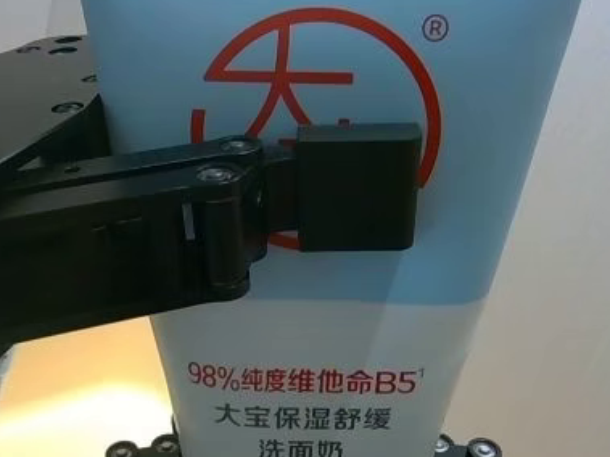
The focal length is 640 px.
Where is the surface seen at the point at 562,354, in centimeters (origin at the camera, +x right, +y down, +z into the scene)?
(14.3, 7.1, 35.7)

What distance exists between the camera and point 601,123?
34.2 cm

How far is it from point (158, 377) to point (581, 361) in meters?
0.332

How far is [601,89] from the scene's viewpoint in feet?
1.121

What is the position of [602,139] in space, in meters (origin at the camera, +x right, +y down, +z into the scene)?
(0.154, -0.046, 0.342)

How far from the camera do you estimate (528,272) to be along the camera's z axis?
36.7cm

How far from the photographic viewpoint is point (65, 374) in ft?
1.583

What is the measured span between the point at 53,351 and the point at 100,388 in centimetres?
6.4

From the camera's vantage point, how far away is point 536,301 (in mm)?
364

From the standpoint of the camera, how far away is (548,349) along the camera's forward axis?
0.361m

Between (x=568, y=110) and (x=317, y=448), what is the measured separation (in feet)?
0.960

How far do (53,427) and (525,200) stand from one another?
0.372 metres

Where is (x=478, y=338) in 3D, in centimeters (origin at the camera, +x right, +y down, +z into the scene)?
(10.5, 6.7, 38.7)

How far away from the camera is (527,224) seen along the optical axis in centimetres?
36.6

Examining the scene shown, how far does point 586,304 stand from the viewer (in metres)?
0.348

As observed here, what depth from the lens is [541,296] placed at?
1.192ft

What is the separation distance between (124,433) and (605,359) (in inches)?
13.71
